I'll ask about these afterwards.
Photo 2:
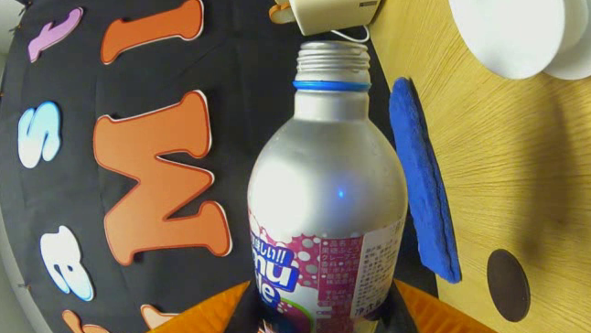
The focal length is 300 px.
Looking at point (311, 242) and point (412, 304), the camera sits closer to point (311, 242).
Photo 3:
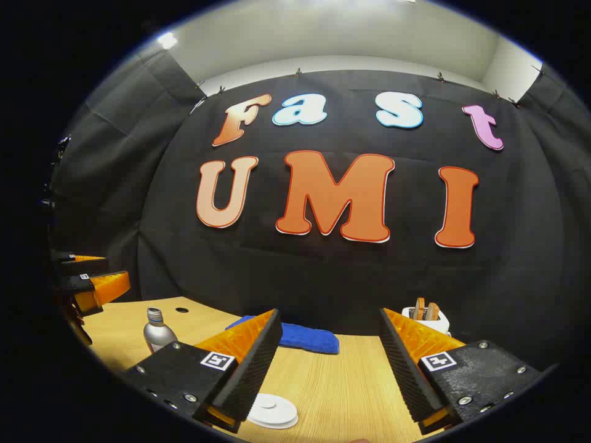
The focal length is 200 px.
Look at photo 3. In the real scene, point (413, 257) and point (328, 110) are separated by 68.2 centimeters, point to point.
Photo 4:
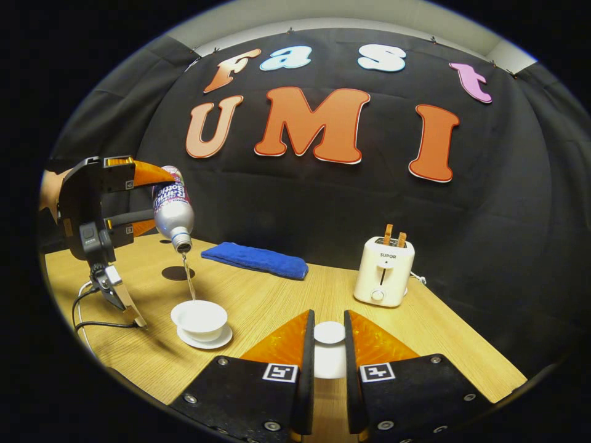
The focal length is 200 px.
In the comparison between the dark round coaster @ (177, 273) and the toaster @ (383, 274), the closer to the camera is the toaster.
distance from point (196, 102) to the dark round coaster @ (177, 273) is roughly 89.1 centimeters
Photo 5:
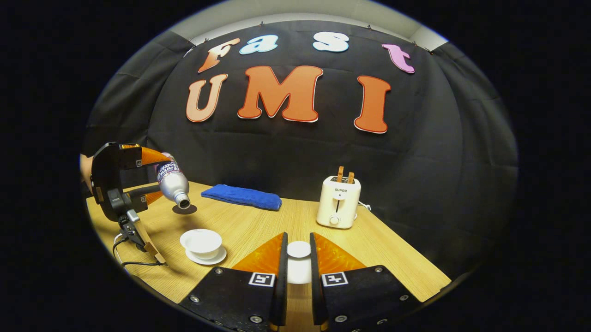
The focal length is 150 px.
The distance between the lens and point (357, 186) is 40.0 centimeters.
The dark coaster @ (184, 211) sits 39.1 centimeters from the camera.
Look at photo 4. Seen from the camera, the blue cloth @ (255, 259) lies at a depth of 61.8 centimeters.
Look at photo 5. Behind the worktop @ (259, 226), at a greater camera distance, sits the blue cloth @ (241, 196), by 17.5 centimeters.
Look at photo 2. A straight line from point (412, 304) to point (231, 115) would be 43.8 centimeters long.
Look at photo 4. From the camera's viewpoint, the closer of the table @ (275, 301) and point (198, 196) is the table @ (275, 301).
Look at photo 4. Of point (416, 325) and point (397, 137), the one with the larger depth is point (397, 137).
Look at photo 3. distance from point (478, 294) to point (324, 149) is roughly 78.4 centimeters
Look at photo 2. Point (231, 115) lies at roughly 47.9 centimeters from the camera.
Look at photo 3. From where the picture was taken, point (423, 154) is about 50.4 centimeters away.
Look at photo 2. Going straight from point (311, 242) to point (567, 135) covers 14.4 centimeters.
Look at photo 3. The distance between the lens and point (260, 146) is 72.4 centimeters.
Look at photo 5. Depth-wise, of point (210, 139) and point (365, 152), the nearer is point (365, 152).
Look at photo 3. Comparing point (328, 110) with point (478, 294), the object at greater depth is point (328, 110).
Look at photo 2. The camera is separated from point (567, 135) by 10.2 centimeters.
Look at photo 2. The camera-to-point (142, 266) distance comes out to 44.4 centimeters.
